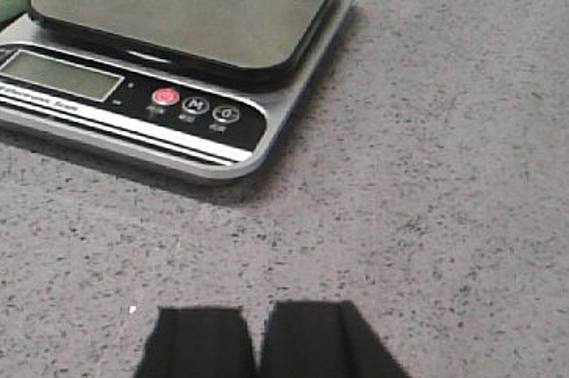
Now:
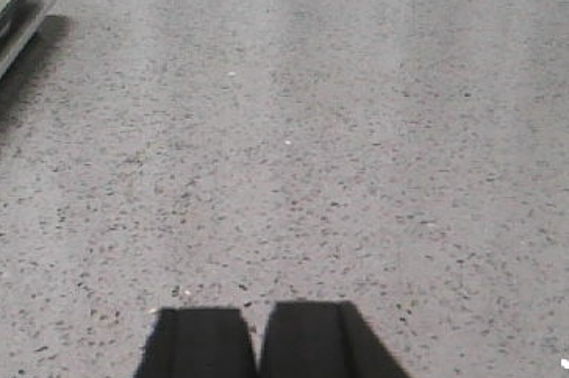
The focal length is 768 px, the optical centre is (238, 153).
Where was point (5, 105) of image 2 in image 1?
[295, 120]
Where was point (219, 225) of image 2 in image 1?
[497, 342]
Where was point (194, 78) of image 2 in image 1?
[484, 126]
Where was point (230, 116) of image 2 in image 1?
[519, 191]
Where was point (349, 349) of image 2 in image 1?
on the gripper
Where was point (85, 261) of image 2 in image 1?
hidden
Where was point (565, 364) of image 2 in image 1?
out of view
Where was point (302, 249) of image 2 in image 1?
out of view
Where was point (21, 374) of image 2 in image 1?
out of view
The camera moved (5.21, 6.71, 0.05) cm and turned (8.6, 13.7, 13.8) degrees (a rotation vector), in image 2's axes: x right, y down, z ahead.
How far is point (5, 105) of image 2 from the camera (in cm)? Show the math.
Same point in image 1: (295, 120)
Lens distortion: small
Corrected for the turn = (295, 120) rotated by (-8.6, -13.7, -13.8) degrees = (116, 245)
Disparity in y = 245 - 105 = 140 px
Pixels from centre = 245 - 153 = 92 px
Depth = (focal length * move down - pixels from centre * move ahead) / disparity = (768 * 6.71 - 92 * 0.05) / 140 = (5153.28 - 4.6) / 140 = 5148.68 / 140 = 36.8 cm
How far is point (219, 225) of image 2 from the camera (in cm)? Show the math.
Same point in image 1: (497, 342)
Lens distortion: small
Corrected for the turn = (497, 342) rotated by (-8.6, -13.7, -13.8) degrees = (362, 408)
Disparity in y = 408 - 225 = 183 px
Pixels from centre = 408 - 153 = 255 px
Depth = (focal length * move down - pixels from centre * move ahead) / disparity = (768 * 6.71 - 255 * 0.05) / 183 = (5153.28 - 12.75) / 183 = 5140.53 / 183 = 28.1 cm
